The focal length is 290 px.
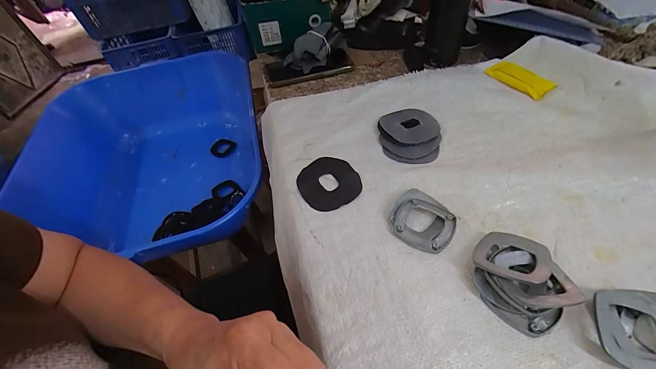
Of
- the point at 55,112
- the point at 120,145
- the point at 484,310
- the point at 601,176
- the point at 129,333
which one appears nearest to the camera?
the point at 129,333

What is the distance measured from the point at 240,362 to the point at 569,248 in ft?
1.09

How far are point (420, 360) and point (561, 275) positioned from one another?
0.15 meters

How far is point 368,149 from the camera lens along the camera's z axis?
411mm

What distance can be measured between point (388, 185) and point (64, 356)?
32.8cm

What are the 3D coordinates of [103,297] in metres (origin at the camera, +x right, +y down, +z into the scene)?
(-0.188, 0.094, 0.241)

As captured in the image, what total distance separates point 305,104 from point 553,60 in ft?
1.37

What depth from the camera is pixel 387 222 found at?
33.7cm

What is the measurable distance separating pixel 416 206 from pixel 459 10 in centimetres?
37.8

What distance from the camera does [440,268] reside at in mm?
297

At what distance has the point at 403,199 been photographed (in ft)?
1.12

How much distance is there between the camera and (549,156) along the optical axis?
0.37 meters

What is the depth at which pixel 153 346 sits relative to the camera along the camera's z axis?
8.72 inches

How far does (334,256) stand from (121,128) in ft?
2.68

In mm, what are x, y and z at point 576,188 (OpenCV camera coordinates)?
(290, 4, 338)

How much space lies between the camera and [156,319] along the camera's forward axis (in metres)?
0.23

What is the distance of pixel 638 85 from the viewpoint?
16.14 inches

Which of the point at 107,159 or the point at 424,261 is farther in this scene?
the point at 107,159

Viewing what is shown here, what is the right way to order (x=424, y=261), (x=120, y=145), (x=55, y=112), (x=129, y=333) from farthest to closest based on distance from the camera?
(x=120, y=145)
(x=55, y=112)
(x=424, y=261)
(x=129, y=333)

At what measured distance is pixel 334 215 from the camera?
34.8cm

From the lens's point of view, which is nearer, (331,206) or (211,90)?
(331,206)

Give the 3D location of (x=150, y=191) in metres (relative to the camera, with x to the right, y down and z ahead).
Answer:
(-0.468, 0.019, 0.764)

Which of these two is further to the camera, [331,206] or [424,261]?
[331,206]
